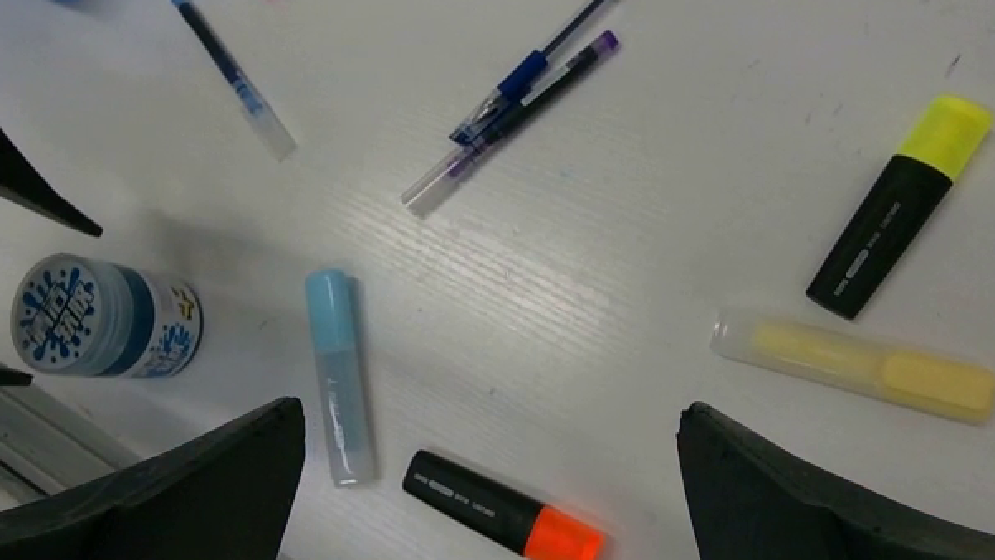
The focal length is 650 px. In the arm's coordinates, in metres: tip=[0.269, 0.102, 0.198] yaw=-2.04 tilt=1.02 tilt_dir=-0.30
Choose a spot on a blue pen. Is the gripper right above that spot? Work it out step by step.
Blue pen: pixel (265, 125)
Spot straight below the gripper: (603, 416)
Offset right in the picture ≈ -0.201 m
Offset up in the picture ≈ 0.174 m
Picture right, in the arm's axes = (cos(yaw), sin(yaw)) = (cos(-2.04), sin(-2.04)) = (-0.452, -0.892)
Picture up, in the arm's axes = (-sin(yaw), cos(yaw)) = (0.892, -0.452)
Move = offset right · picture right + offset up · picture up = -0.201 · (-0.452, -0.892) + 0.174 · (0.892, -0.452) = (0.246, 0.101) m
New position = tip + move = (0.269, 0.102) + (0.246, 0.101) = (0.515, 0.203) m
Length of the move = √(0.246² + 0.101²) = 0.266 m
Lined up (within 0.02 m)? 0.266 ≥ 0.02, so no
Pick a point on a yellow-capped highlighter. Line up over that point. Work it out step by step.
Yellow-capped highlighter: pixel (906, 376)
Spot straight below the gripper: (603, 416)
Offset right in the picture ≈ 0.133 m
Offset up in the picture ≈ 0.017 m
Picture right, in the arm's axes = (cos(yaw), sin(yaw)) = (cos(-2.04), sin(-2.04)) = (-0.452, -0.892)
Picture up, in the arm's axes = (-sin(yaw), cos(yaw)) = (0.892, -0.452)
Move = offset right · picture right + offset up · picture up = 0.133 · (-0.452, -0.892) + 0.017 · (0.892, -0.452) = (-0.045, -0.126) m
New position = tip + move = (0.269, 0.102) + (-0.045, -0.126) = (0.224, -0.024) m
Length of the move = √((-0.045)² + (-0.126)²) = 0.134 m
Lined up before the move (within 0.02 m)? 0.134 ≥ 0.02, so no
